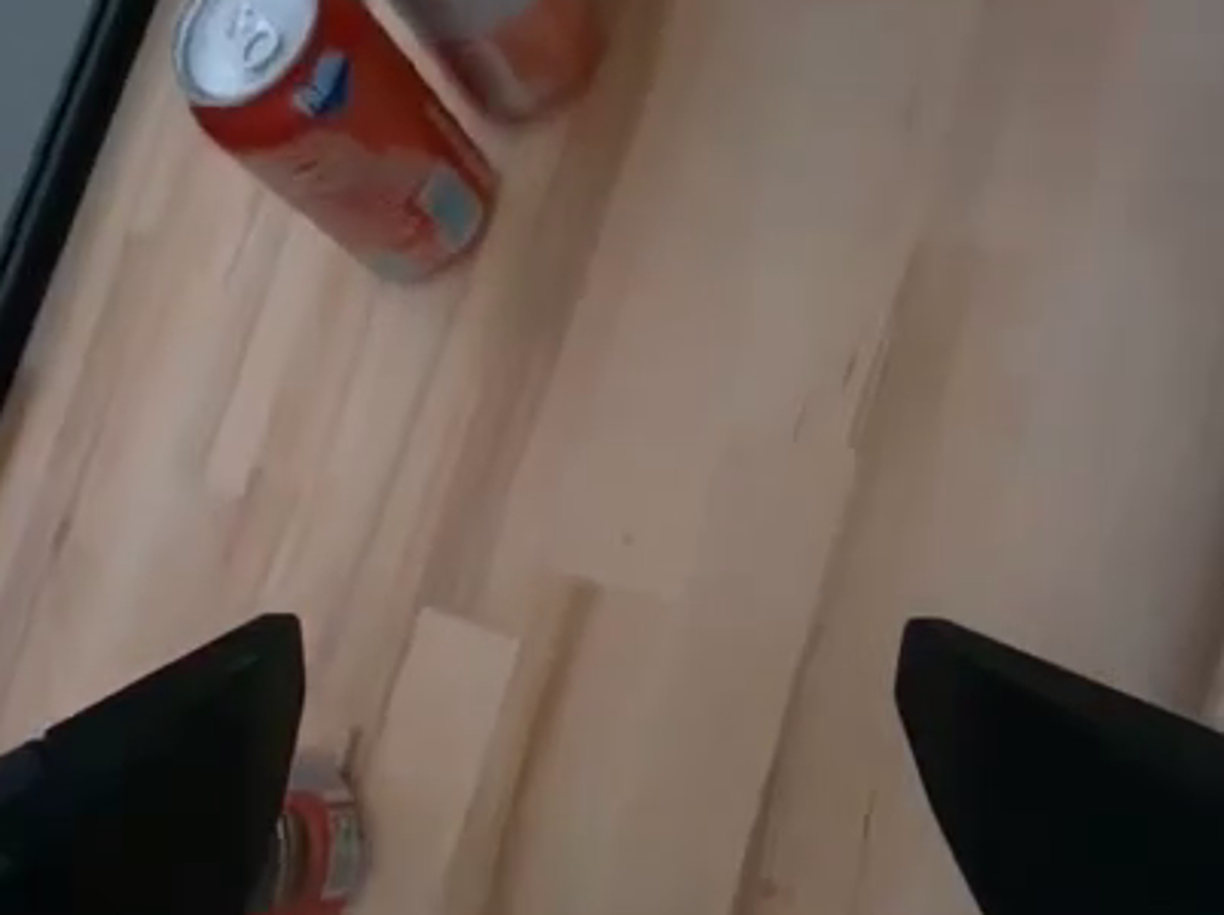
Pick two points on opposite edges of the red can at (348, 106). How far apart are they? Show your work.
Actual size ≈ 5.9 cm
Edge pixels: (269, 187), (400, 55)
Size in pixels = √((400 − 269)² + (187 − 55)²) = 186 px
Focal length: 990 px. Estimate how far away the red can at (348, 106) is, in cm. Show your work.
Depth = focal length × actual size ÷ size in pixels = 990 × 5.9 ÷ 186 = 31.4 cm
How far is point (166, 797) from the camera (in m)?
0.07
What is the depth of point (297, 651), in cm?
11.2
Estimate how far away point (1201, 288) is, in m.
0.29
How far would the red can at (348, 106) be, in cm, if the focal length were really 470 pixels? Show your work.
Depth = focal length × actual size ÷ size in pixels = 470 × 5.9 ÷ 186 = 14.9 cm
